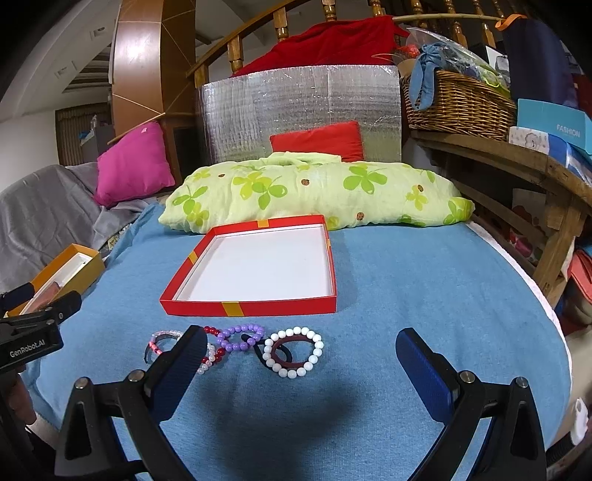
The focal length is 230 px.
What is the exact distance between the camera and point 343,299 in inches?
12.42

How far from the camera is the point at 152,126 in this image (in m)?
0.726

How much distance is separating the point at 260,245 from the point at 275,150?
714 millimetres

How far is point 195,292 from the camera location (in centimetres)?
35.4

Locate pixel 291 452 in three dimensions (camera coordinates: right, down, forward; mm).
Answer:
(-8, 173, 152)

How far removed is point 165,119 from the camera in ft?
2.498

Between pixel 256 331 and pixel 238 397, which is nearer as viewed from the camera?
pixel 238 397

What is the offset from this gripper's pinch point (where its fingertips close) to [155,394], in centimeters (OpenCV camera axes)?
(-5.1, 1.0, -7.2)

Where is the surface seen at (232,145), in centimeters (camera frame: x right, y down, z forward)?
(-35.2, -59.7, 103.0)

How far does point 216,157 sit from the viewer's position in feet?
3.501

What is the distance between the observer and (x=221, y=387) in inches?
8.38

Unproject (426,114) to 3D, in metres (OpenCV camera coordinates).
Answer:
(0.427, -0.498, 0.566)

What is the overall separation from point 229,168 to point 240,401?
2.060 feet

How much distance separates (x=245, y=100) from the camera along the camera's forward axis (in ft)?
2.878

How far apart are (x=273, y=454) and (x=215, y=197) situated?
21.19 inches

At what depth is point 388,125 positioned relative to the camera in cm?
85.7

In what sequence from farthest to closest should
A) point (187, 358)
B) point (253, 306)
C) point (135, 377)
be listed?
1. point (253, 306)
2. point (187, 358)
3. point (135, 377)

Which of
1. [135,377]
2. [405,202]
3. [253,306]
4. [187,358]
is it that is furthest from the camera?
[405,202]

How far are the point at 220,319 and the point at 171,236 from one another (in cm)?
43.3

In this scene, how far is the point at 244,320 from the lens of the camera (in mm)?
300

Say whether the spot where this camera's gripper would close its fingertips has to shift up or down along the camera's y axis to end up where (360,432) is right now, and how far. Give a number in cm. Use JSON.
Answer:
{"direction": "down", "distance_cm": 12.3}

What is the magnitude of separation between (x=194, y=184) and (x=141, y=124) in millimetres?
641

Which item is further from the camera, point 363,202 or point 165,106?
point 165,106

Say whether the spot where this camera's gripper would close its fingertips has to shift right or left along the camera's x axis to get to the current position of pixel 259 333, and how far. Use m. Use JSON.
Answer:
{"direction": "left", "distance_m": 0.049}

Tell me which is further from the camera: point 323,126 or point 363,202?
point 323,126

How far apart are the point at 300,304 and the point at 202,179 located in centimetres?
50.4

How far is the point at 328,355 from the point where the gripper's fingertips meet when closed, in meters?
0.135
